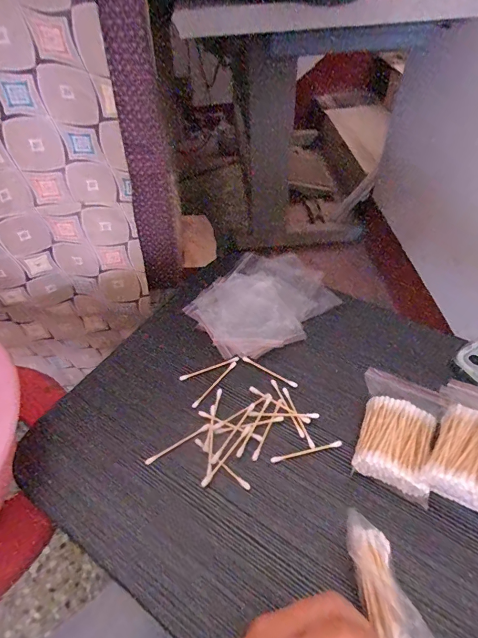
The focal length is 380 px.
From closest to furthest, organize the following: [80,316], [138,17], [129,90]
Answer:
[138,17]
[129,90]
[80,316]

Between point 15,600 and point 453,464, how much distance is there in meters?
0.820

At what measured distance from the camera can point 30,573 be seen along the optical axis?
0.733 m

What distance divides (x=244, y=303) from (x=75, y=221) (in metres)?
0.264

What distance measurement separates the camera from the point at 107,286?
0.601 m

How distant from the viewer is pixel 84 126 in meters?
0.449

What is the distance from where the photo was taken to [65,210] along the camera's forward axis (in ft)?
1.676

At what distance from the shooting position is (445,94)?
81.3 cm

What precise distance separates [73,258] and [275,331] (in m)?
0.324

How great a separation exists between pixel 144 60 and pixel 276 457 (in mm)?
444

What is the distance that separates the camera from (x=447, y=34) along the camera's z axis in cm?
73.8

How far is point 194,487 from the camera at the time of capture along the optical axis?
345mm

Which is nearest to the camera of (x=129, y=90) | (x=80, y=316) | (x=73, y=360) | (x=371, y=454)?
(x=371, y=454)

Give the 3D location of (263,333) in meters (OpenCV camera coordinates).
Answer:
(0.028, 0.017, 0.450)

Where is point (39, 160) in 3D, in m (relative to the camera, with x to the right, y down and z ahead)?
(-0.239, -0.190, 0.456)

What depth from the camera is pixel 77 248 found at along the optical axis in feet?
1.805

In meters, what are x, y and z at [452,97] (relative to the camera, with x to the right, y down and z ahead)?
(0.453, -0.468, 0.806)

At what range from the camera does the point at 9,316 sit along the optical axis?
2.105 feet

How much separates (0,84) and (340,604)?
55.7 centimetres

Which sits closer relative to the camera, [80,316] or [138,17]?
[138,17]

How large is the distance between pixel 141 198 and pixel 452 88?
0.715 metres

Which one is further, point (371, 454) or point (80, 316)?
point (80, 316)

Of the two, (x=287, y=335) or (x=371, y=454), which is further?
(x=287, y=335)
